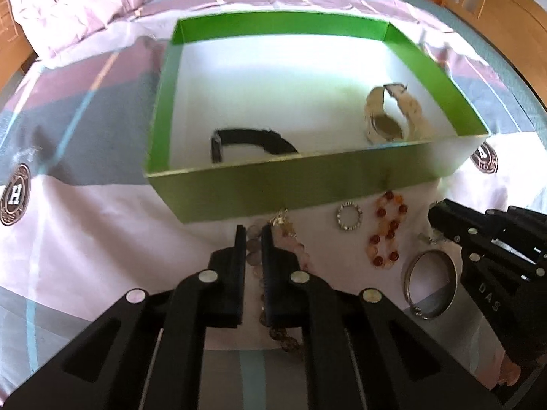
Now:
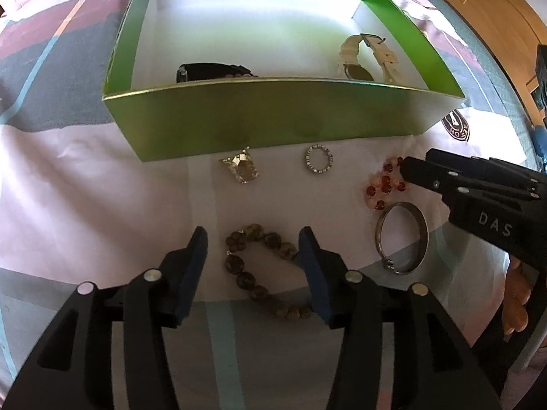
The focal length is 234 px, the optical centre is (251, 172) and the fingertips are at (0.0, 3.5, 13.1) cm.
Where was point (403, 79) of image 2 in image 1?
[427, 127]
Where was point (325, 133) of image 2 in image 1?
[355, 191]
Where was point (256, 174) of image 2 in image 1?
[291, 235]
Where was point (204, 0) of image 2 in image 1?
[232, 56]
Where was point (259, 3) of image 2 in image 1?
[284, 56]
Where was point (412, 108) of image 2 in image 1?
[437, 155]
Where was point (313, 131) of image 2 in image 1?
[343, 190]
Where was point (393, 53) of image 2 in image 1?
[416, 99]
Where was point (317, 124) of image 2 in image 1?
[347, 185]
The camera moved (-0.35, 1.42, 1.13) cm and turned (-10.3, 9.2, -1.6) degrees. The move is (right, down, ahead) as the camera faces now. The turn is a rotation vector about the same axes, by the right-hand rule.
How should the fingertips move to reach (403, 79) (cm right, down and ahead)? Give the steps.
In image 1: (427, 127)
Lens distortion: too large to triangulate
Depth ≈ 15.0 cm
Right of the camera ≈ 12.4 cm
Down from the camera ≈ -7.5 cm
From the fingertips = (right, down, depth) − fingertips = (12.4, -7.5, 15.0) − (0.0, 3.5, 13.1) = (12.4, -11.0, 1.9) cm
If I closed now, would that point be between the fingertips? no
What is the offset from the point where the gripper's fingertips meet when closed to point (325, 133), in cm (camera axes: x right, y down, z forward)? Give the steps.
In image 1: (355, 191)
Lens distortion: too large to triangulate
Depth ≈ 16.4 cm
Right of the camera ≈ 5.4 cm
Down from the camera ≈ -2.8 cm
From the fingertips = (right, down, depth) − fingertips = (5.4, -2.8, 16.4) − (0.0, 3.5, 13.1) = (5.4, -6.3, 3.3) cm
If I closed now, would that point be between the fingertips? no
